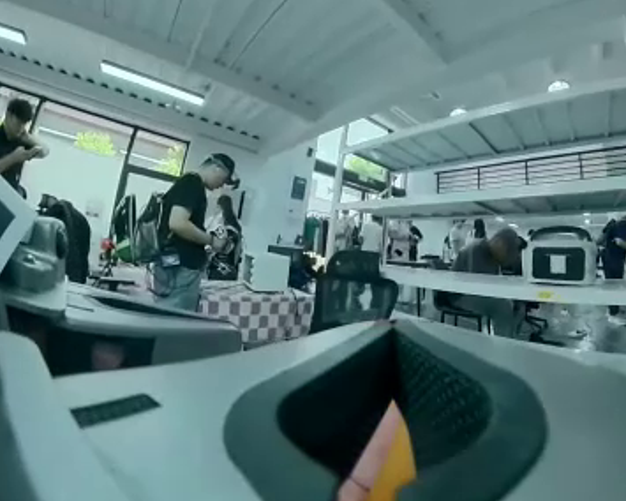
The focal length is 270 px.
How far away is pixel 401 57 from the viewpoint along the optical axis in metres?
1.863

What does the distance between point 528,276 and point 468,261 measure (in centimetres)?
93.8

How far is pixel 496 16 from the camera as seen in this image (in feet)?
3.635

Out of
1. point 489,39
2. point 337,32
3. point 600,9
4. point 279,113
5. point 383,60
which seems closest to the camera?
point 600,9

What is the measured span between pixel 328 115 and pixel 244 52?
1231 millimetres

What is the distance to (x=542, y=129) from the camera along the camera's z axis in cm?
90.5

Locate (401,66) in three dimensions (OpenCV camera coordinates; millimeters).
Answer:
(742, -1688, 1969)

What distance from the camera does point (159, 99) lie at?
3649 millimetres

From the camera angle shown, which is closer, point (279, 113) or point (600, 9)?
point (600, 9)

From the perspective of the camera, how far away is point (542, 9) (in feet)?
2.877

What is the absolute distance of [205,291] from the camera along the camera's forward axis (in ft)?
5.618

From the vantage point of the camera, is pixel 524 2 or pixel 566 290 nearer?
pixel 566 290

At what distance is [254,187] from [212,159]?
9.706 feet

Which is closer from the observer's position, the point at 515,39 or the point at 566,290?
the point at 566,290

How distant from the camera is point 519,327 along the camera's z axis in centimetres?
150.1

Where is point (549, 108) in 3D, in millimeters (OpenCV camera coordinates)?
(977, -570, 719)

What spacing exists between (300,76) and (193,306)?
2.379 m

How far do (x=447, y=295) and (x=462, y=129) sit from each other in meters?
1.325

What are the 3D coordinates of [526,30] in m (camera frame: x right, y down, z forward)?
(1.411, -1.494, 1.033)

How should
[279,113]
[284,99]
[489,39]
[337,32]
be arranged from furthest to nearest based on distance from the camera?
[279,113], [284,99], [337,32], [489,39]

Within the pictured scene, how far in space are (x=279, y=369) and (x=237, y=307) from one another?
1797 mm

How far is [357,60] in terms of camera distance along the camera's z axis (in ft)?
6.745

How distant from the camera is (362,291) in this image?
4.740ft
